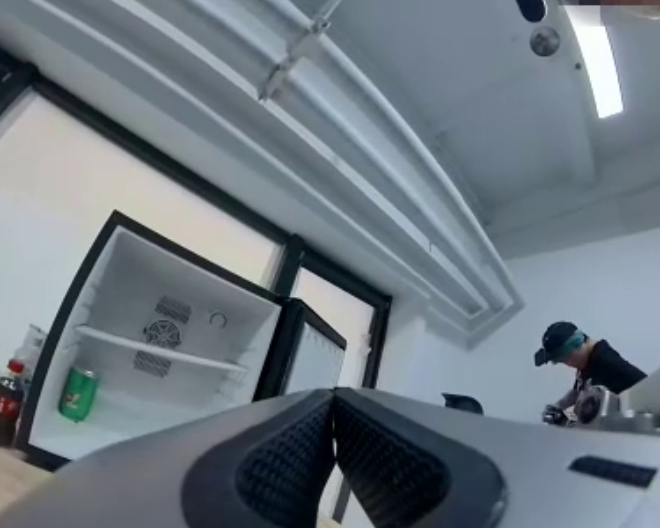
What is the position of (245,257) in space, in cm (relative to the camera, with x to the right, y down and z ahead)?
(-44.2, -3.0, 134.5)

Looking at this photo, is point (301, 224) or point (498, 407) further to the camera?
point (498, 407)

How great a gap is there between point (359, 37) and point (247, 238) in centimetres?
169.2

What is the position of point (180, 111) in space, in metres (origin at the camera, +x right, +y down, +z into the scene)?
(-0.614, -0.620, 0.899)

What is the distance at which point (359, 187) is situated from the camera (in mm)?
1353

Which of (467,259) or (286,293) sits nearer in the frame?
(286,293)

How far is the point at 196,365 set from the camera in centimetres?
62.5

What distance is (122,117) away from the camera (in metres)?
0.897

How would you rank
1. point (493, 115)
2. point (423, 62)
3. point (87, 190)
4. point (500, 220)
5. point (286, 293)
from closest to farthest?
point (87, 190) → point (286, 293) → point (423, 62) → point (493, 115) → point (500, 220)

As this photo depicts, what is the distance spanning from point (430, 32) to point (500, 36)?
0.521 m

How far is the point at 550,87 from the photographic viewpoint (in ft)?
4.863

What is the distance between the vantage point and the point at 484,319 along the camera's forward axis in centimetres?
228.3

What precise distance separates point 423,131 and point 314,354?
2.126 m

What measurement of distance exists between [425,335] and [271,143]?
5.223 ft

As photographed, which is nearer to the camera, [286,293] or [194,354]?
[194,354]

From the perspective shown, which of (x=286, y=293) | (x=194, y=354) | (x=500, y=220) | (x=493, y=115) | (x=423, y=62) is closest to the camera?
(x=194, y=354)

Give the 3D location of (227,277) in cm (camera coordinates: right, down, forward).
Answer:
(-20.9, 2.8, 52.1)

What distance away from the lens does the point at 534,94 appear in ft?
5.192

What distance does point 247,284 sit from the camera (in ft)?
1.792

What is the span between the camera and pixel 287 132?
1.128 m

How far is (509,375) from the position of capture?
6.151 feet

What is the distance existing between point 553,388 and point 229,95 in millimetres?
2796

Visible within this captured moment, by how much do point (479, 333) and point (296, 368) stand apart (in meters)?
2.281
